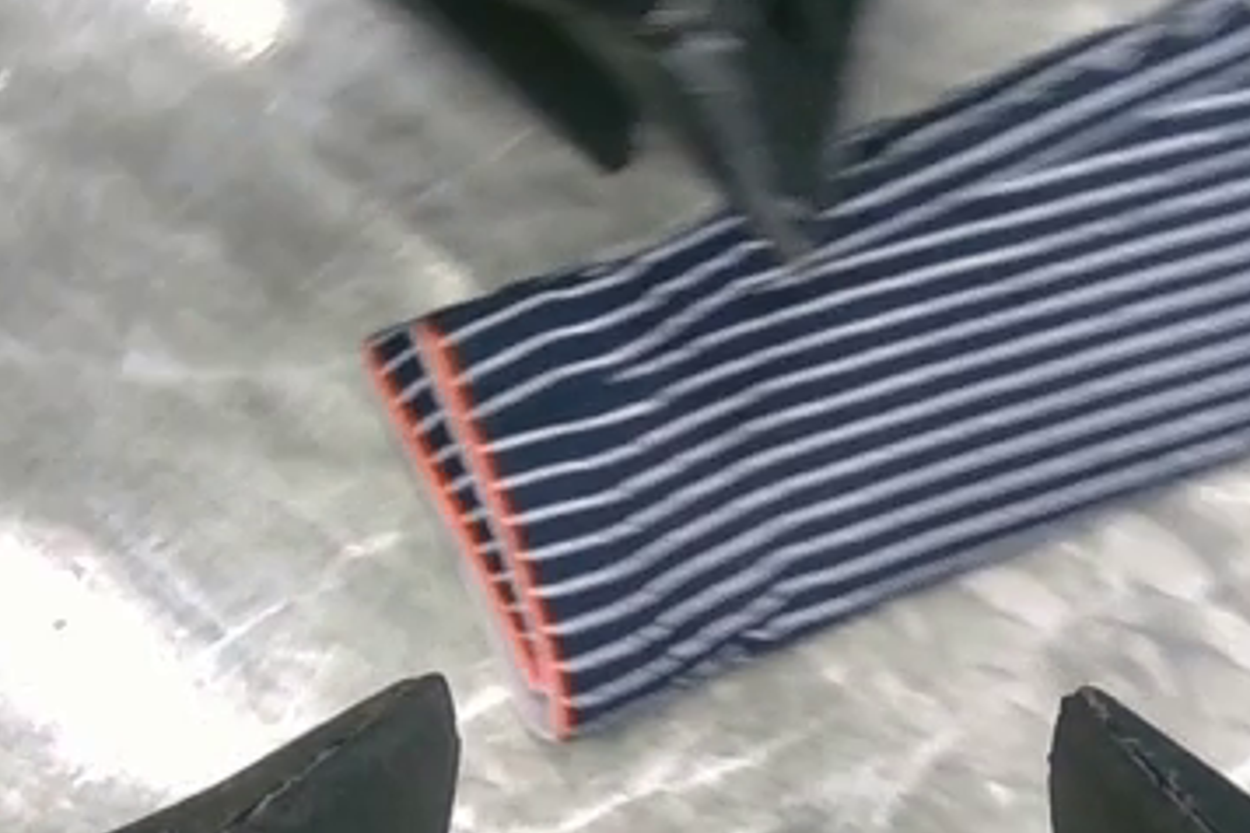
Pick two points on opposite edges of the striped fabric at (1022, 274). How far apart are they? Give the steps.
True size ≈ 8.8 cm
Endpoints: (943, 101), (1125, 499)
Size in pixels = √((1125 − 943)² + (499 − 101)²) = 438 px
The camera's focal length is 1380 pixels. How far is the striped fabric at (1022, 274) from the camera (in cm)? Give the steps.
Distance from the camera = focal length × true size / size in pixels = 1380 × 8.8 / 438 = 27.7 cm
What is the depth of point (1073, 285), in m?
0.28
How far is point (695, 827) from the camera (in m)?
0.27
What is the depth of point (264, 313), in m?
0.26
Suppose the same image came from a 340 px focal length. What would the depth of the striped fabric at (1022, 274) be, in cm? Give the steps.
Distance from the camera = focal length × true size / size in pixels = 340 × 8.8 / 438 = 6.8 cm
